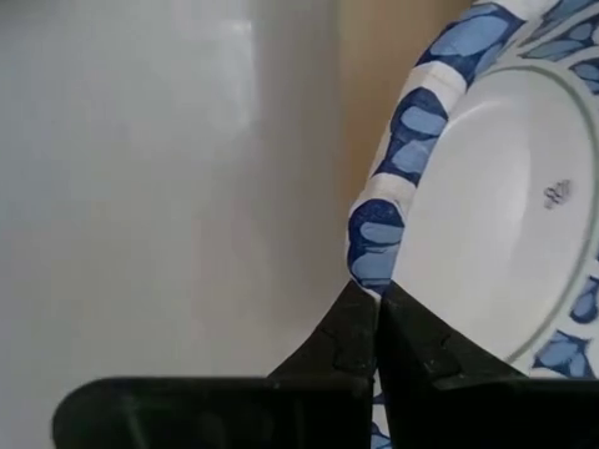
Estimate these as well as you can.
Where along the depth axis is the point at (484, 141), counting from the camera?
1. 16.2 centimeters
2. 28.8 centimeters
1. 16.2 centimeters
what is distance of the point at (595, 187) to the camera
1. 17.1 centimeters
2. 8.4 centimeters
1. 17.1 centimeters
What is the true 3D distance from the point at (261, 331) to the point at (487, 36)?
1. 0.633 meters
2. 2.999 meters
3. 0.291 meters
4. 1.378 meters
3. 0.291 meters
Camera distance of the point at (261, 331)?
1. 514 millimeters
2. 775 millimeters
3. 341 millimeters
3. 341 millimeters
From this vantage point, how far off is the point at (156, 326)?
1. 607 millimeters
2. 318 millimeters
2. 318 millimeters
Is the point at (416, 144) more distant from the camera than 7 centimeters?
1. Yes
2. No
1. Yes
